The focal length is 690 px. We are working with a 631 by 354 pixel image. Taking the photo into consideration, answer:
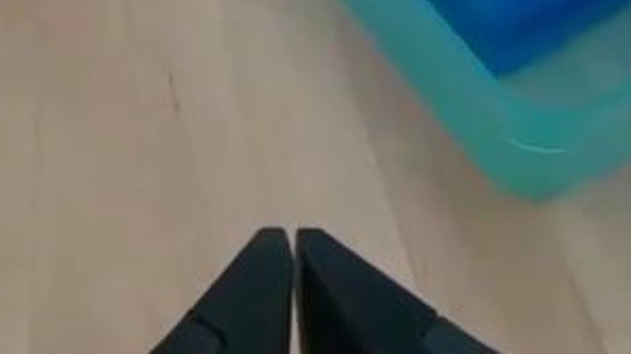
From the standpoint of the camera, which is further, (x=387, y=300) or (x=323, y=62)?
(x=323, y=62)

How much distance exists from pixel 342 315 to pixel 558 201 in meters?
0.183

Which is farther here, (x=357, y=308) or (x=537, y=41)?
(x=537, y=41)

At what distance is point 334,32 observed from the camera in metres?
0.296

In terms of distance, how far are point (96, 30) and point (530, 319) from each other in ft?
0.750

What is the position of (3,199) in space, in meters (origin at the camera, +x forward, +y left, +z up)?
(0.277, 0.134, -0.010)

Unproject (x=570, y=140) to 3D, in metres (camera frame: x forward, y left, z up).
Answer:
(0.209, -0.073, 0.011)

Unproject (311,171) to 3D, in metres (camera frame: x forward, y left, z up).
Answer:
(0.263, 0.002, 0.002)

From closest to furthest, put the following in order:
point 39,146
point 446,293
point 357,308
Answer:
point 357,308 → point 446,293 → point 39,146

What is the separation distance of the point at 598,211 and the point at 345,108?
0.097m

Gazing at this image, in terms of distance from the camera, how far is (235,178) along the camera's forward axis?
0.874 feet

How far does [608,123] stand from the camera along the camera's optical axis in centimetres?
21.1

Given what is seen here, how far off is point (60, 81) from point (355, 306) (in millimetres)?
265

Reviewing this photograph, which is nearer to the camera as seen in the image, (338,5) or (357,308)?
(357,308)

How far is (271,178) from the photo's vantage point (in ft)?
0.867

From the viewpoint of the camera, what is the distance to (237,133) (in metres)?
0.277

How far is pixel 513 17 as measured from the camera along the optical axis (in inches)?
10.26

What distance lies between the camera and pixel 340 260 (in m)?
0.095

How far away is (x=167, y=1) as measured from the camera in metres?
0.321

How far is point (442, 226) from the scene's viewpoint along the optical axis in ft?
0.803

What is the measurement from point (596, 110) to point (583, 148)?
2.4cm

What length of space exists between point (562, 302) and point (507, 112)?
68 millimetres

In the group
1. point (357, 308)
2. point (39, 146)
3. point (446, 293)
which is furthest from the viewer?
point (39, 146)
